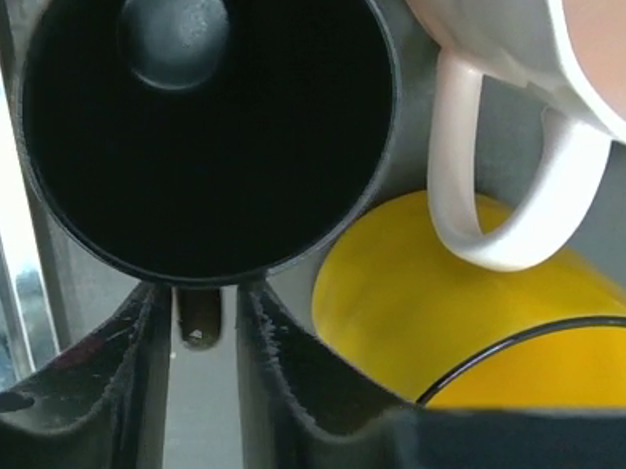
If I tell a helper to swap the handle @ (549,213) with the yellow mug @ (447,332), in which direction would they carry the yellow mug @ (447,332) across the image, left or right?
right

If this photo were rotated 90 degrees clockwise, would the handle @ (549,213) be below or above the yellow mug @ (447,332)?
below

Viewed upside down, would the handle @ (549,213) look higher in the photo than the yellow mug @ (447,332)?
no

